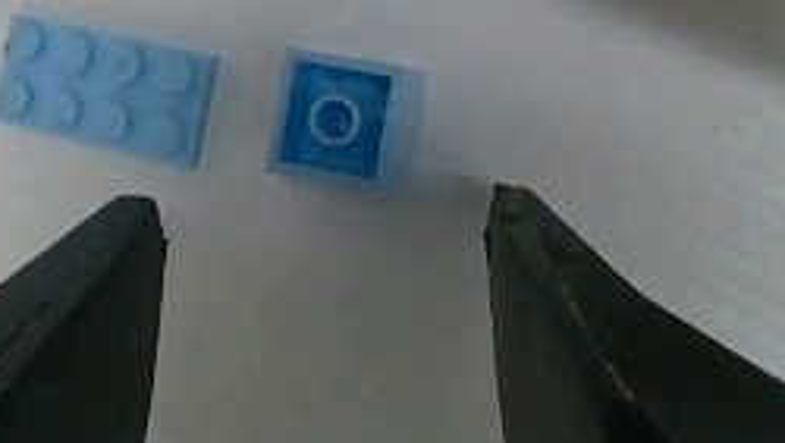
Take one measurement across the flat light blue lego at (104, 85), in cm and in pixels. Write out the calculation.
True span ~ 1.6 cm
Endpoints: (91, 146), (117, 33)
Span in the image = sqrt((117 - 91)**2 + (146 - 33)**2) = 116 px
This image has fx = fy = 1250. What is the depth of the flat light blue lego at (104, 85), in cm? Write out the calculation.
Depth = focal length * true span / span in the image = 1250 * 1.6 / 116 = 17.2 cm
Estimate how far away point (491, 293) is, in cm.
15.6
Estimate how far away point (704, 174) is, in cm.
15.0
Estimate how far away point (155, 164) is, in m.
0.171
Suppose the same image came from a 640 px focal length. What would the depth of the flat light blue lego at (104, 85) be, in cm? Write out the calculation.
Depth = focal length * true span / span in the image = 640 * 1.6 / 116 = 8.8 cm
